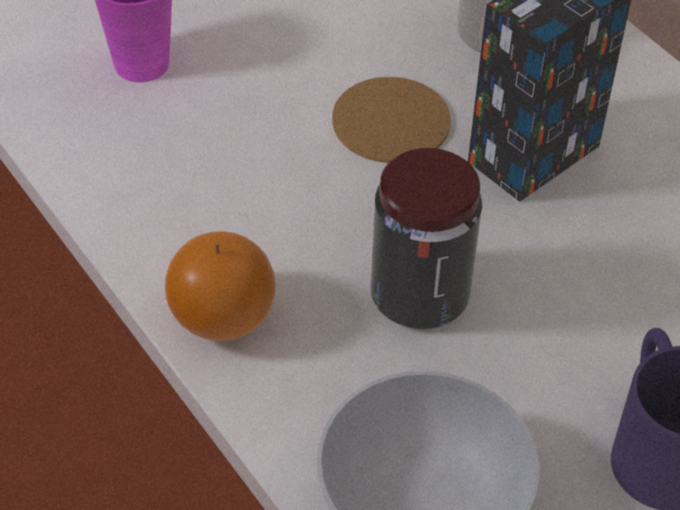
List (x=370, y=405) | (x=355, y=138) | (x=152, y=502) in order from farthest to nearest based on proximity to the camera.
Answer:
(x=152, y=502) > (x=355, y=138) > (x=370, y=405)

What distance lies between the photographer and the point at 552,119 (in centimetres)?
109.8

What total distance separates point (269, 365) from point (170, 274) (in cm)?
9.7

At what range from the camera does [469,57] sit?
125.6 centimetres

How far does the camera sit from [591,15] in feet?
3.413

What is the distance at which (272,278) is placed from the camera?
1.029 metres

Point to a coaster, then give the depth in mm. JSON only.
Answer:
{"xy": [390, 117], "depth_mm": 1200}

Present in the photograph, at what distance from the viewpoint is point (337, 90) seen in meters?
1.226

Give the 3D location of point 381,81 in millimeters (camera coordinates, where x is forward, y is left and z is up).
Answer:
(1229, -35, 149)

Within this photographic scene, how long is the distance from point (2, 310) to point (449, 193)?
3.861 ft

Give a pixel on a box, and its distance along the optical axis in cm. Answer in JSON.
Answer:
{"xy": [543, 87], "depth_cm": 105.6}

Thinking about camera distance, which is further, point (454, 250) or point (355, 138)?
point (355, 138)

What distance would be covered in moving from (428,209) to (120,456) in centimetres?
100.2

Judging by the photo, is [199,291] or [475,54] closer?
[199,291]

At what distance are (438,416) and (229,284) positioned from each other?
171mm

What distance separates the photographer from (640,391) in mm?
969

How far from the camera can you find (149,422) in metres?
1.900

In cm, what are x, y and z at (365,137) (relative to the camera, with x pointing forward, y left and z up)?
(118.5, -2.1, 9.7)

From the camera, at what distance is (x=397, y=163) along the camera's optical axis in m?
1.000
